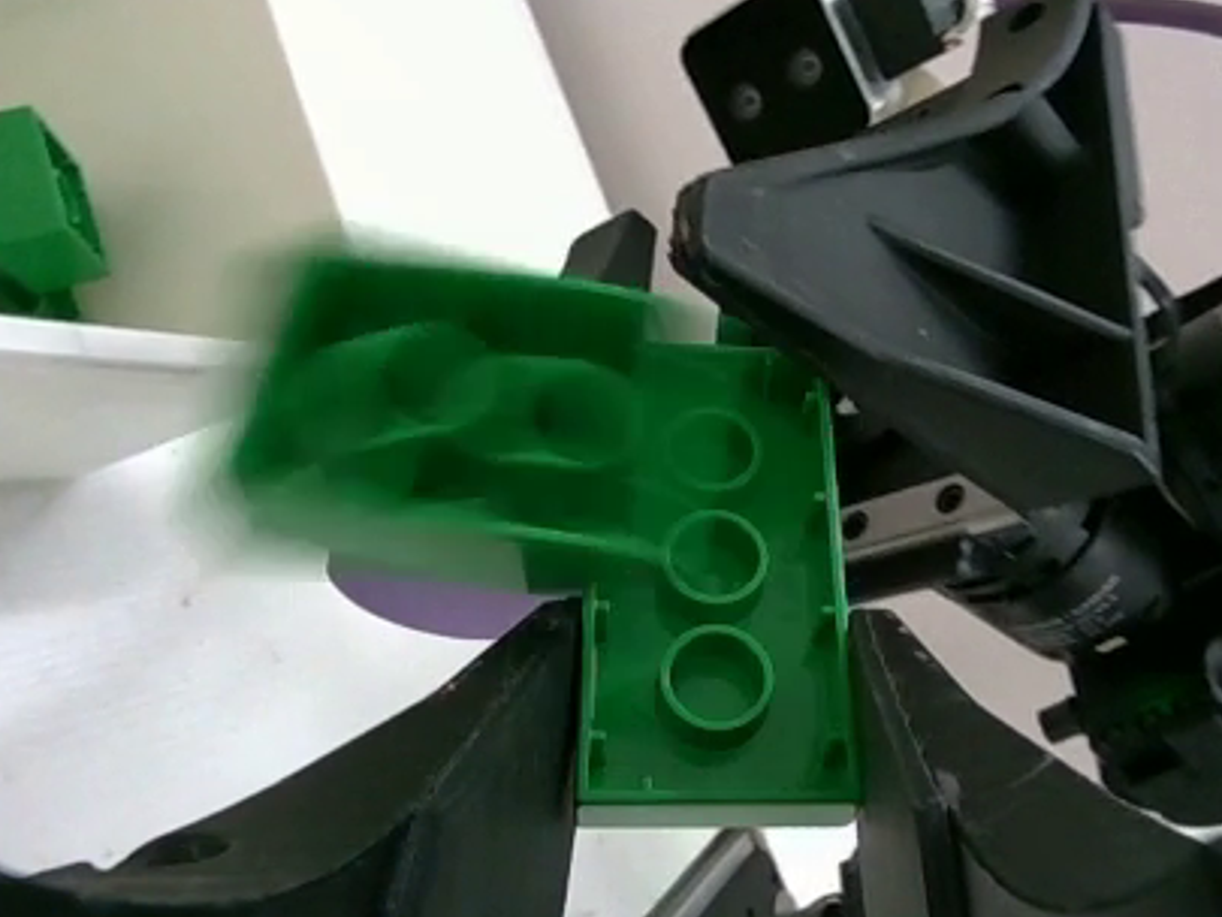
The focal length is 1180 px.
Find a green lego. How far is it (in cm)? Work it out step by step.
Position in the image: (457, 423)
Opposite edges: (256, 521), (839, 569)
Apparent span = √((839 - 256)² + (569 - 521)²) = 585 px
Physical span ≈ 6.8 cm
Distance from the camera = focal length × physical span / apparent span = 1180 × 6.8 / 585 = 13.7 cm
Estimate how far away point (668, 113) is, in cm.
77.7
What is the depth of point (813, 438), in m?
0.157
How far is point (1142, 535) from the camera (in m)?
0.282
